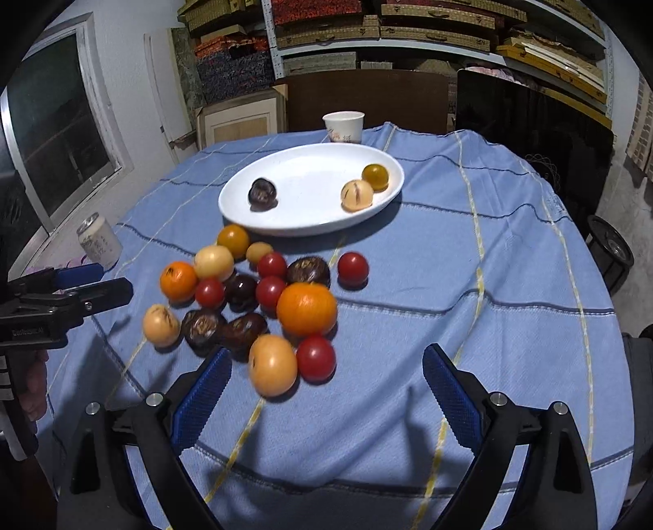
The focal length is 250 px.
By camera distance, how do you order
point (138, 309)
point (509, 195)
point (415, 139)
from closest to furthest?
point (138, 309) → point (509, 195) → point (415, 139)

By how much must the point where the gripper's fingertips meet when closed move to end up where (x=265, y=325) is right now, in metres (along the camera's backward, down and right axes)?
(-0.057, 0.000, -0.049)

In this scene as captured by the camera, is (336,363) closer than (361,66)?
Yes

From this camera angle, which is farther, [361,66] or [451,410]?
[361,66]

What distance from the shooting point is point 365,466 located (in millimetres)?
129

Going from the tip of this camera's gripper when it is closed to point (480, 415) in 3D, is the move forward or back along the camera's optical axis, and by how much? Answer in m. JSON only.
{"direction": "back", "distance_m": 0.070}

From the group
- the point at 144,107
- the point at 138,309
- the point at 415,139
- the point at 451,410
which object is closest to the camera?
the point at 451,410

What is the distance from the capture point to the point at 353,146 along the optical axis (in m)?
0.382

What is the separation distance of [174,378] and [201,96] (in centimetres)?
181.0

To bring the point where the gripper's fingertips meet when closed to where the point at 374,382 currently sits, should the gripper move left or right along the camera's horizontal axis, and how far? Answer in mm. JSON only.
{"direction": "right", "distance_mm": 32}

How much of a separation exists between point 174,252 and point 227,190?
118mm

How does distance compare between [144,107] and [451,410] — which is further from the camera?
[144,107]

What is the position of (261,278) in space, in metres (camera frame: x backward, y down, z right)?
(-0.230, 0.000, -0.062)

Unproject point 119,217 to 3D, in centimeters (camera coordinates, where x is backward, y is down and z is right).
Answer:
(-99.6, -33.5, -114.8)

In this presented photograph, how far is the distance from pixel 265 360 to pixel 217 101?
1.748m

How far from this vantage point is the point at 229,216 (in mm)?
270

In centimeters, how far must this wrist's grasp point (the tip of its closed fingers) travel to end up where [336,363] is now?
6.2

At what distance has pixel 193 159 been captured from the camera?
1.849ft

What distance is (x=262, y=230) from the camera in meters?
0.250

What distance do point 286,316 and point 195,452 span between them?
135 millimetres

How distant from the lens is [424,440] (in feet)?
0.442

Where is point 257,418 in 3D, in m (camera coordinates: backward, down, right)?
(-0.159, 0.104, -0.052)

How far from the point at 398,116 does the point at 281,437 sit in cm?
130.7

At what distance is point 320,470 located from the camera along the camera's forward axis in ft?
0.384

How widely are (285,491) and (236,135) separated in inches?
61.58

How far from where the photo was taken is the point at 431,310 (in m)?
0.203

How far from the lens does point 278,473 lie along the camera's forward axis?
5.05 inches
